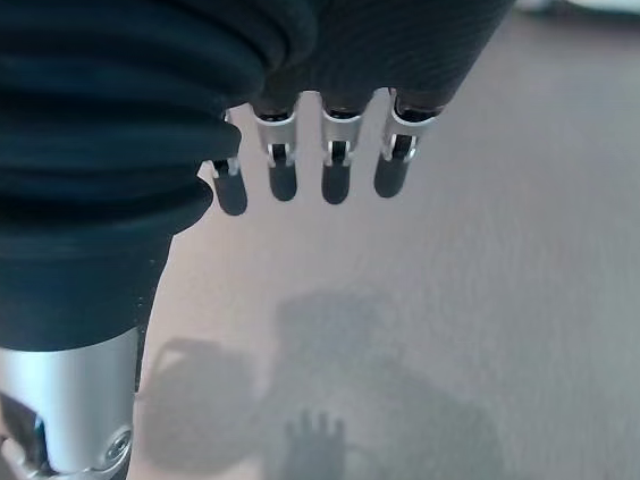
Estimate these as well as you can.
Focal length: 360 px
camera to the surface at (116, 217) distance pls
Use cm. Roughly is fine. 7 cm
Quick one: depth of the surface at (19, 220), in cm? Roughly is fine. 6 cm
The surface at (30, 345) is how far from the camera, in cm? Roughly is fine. 10 cm
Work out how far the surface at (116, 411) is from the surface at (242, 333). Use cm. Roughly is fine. 41 cm
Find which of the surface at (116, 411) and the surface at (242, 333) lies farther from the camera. the surface at (242, 333)
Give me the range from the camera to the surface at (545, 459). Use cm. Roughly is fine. 44 cm
